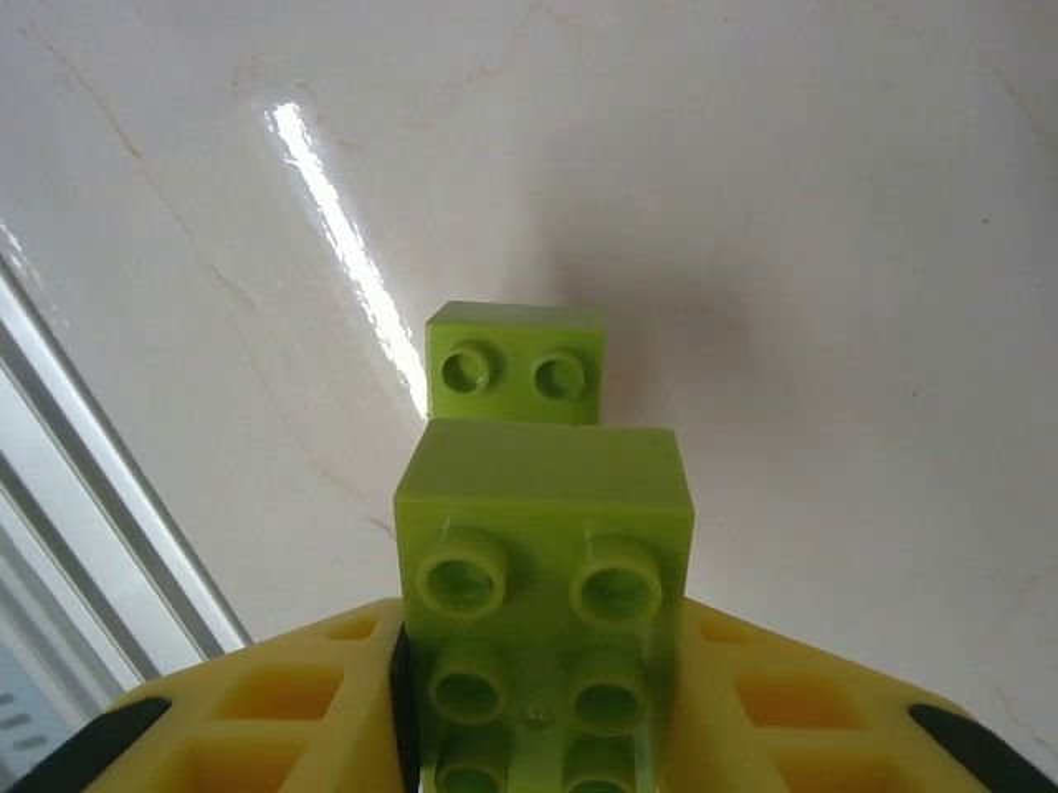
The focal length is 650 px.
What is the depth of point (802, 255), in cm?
15.7
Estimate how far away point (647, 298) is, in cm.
16.5
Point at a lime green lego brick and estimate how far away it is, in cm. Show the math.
Position in the image: (546, 532)
Opposite edges: (405, 606), (680, 606)
Span in the image = 680 − 405 = 275 px
Physical span ≈ 3.2 cm
Distance = focal length × physical span ÷ span in the image = 650 × 3.2 ÷ 275 = 7.6 cm
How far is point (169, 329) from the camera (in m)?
0.18
